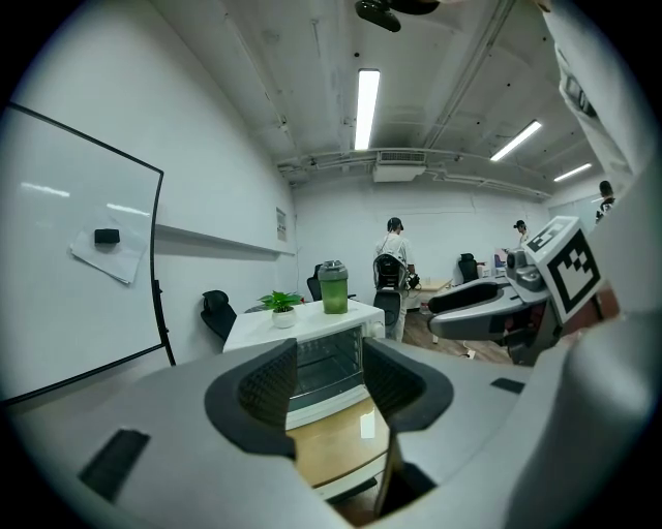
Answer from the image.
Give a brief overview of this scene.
A wide-angle view shows a white-walled room with a whiteboard on the left and a white toaster oven in the middle, with a small potted plant and a green lidded container on top. Black gripper fingers are in the foreground, and another gripper-like device with a black-and-white marker is on the right. People and dark chairs can be seen further back.

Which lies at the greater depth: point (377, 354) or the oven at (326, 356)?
The oven at (326, 356) sits farther back.

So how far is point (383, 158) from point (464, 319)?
Close to 11 ft.

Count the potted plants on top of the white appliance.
One

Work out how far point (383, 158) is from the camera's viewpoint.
That's 8 ft.

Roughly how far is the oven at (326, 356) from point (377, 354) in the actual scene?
Best guess: 2 ft.

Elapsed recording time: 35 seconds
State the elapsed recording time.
The elapsed recording time is 35 seconds.

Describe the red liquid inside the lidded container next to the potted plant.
The container next to the plant looks green, not red.

